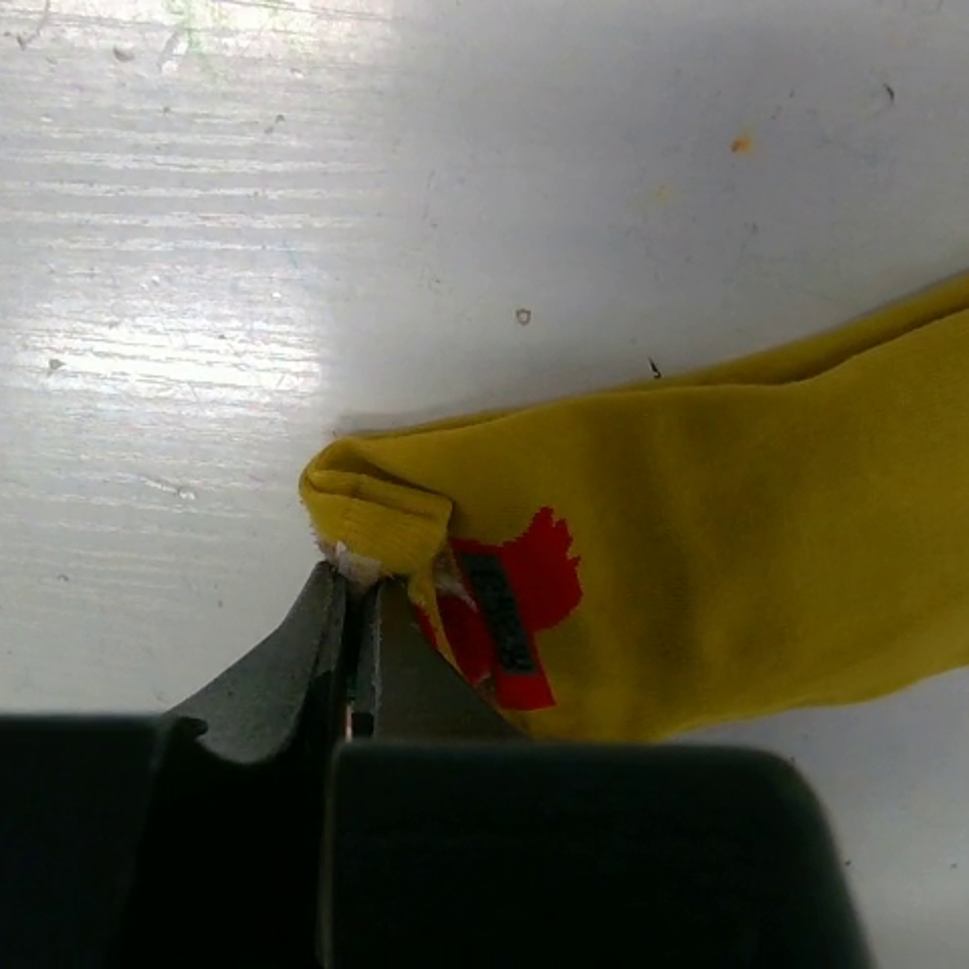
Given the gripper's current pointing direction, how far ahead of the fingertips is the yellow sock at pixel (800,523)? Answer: 0.6 centimeters.
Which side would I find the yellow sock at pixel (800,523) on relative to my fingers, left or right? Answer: Right.
